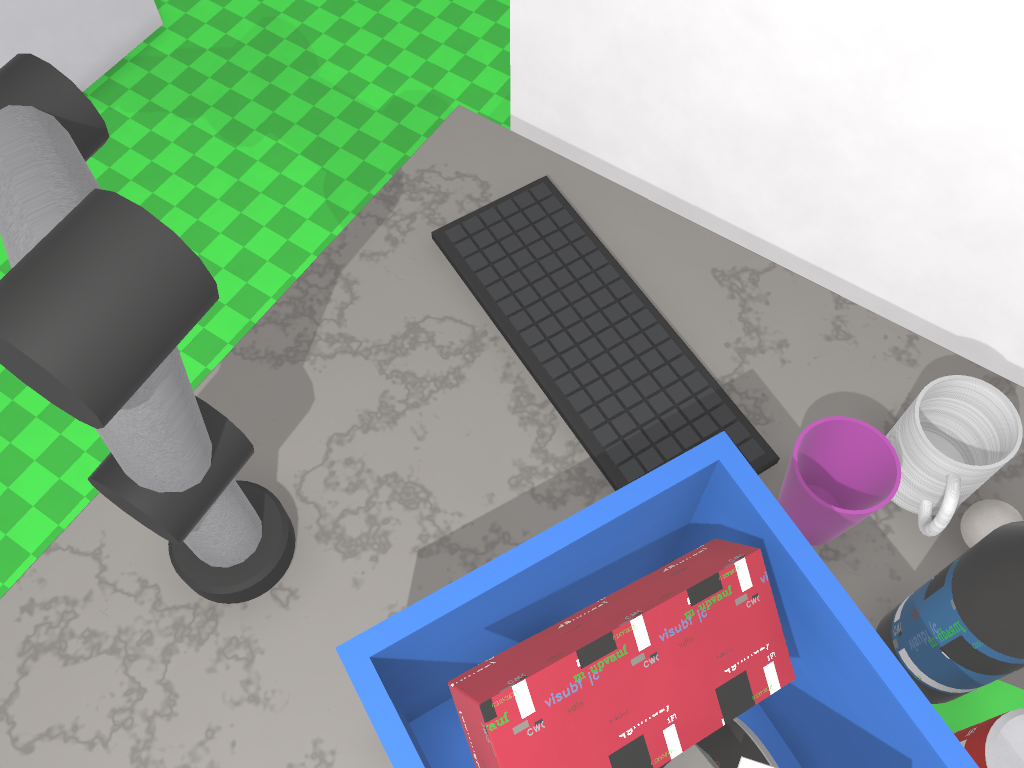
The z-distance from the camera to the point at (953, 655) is 63.0 cm.
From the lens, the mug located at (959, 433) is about 80.1 cm away.
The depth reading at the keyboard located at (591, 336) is 85.7 cm.
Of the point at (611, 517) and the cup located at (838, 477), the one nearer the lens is the point at (611, 517).
